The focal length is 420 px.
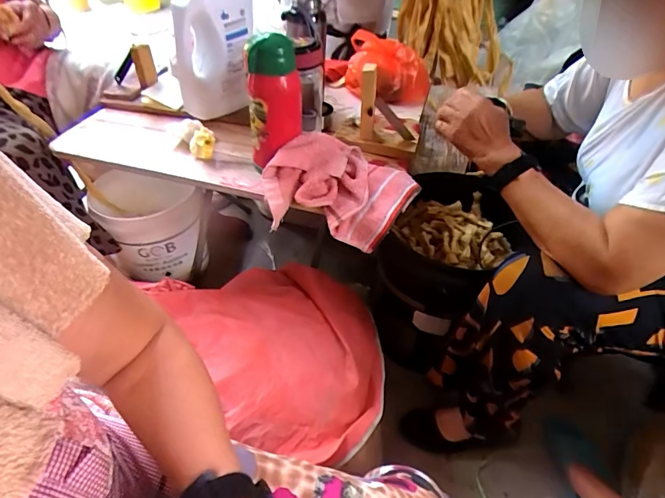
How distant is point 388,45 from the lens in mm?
928

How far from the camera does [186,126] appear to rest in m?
0.743

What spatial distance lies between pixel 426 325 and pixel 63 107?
1.017 meters

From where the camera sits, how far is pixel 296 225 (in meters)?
1.317

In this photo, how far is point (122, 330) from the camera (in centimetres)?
32.0

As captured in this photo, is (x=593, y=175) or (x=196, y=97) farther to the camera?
(x=196, y=97)

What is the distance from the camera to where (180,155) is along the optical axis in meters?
0.781

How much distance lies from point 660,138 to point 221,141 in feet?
2.213

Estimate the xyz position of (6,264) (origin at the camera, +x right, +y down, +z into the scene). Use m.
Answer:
(-0.158, 0.008, 0.204)

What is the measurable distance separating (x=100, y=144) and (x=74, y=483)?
794 mm

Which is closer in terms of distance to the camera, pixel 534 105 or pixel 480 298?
pixel 480 298

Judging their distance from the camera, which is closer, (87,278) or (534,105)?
(87,278)

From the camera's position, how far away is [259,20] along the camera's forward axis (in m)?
0.979

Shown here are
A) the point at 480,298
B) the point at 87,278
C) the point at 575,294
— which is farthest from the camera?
the point at 480,298

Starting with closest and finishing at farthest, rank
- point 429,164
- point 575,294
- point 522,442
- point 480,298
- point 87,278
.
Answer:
point 87,278 < point 575,294 < point 480,298 < point 522,442 < point 429,164

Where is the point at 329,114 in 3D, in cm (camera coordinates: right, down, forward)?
(-0.5, -25.8, 80.4)

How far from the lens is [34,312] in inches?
8.55

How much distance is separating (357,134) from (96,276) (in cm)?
61.1

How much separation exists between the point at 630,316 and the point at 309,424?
1.639 ft

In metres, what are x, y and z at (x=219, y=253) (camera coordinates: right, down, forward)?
(-0.350, 0.016, 1.296)

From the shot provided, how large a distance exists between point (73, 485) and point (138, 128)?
705 millimetres

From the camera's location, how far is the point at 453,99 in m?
0.689

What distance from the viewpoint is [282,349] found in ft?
2.380
